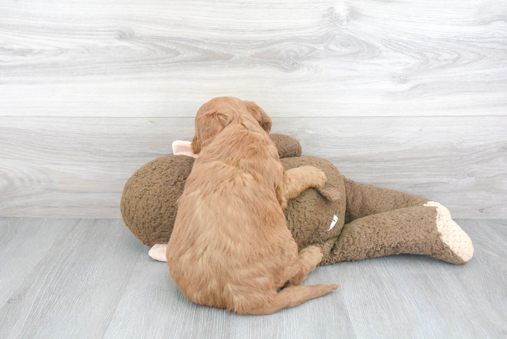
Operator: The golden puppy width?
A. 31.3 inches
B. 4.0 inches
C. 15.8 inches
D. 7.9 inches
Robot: D.
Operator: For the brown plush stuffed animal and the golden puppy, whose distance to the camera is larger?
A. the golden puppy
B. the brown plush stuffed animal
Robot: B.
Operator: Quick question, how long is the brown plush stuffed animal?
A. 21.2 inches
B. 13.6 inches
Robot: A.
